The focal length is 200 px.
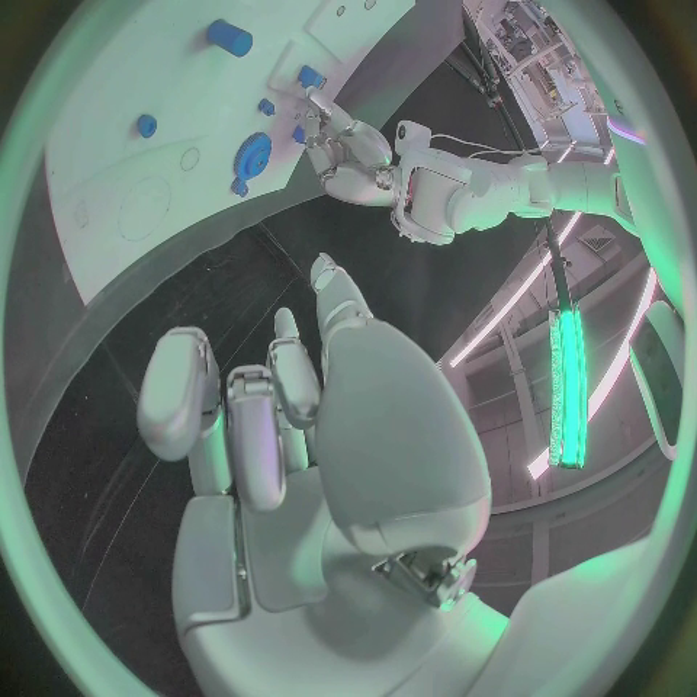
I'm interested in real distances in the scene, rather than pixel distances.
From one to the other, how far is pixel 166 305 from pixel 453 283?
149.9cm

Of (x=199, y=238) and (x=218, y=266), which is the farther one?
(x=218, y=266)

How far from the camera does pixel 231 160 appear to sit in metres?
0.194

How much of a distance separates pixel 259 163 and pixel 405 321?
3.829 ft

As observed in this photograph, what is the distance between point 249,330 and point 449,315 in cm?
120.9

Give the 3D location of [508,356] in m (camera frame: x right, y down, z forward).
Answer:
(2.332, 0.097, 2.145)

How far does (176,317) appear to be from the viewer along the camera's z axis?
581mm

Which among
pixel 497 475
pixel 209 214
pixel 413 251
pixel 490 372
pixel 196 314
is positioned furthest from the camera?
pixel 490 372

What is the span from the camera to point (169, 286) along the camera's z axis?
54.3 cm

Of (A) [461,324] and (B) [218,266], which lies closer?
(B) [218,266]

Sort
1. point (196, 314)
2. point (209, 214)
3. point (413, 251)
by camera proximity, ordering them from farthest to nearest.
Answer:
point (413, 251), point (196, 314), point (209, 214)

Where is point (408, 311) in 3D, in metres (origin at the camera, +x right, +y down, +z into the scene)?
(0.438, -0.190, 1.227)

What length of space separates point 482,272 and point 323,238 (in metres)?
1.040

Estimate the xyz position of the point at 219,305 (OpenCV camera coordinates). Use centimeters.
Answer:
(-49.7, -13.8, 70.4)

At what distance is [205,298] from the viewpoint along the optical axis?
0.657 meters

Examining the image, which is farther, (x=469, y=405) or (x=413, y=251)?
(x=469, y=405)

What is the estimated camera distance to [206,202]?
211 mm

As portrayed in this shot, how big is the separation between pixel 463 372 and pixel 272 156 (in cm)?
340.0

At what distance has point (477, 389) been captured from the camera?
2671 mm

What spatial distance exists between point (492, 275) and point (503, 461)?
218.7 cm

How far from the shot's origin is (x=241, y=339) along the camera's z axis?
0.772m

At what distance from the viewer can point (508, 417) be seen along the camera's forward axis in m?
2.176

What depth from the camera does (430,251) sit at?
41.78 inches
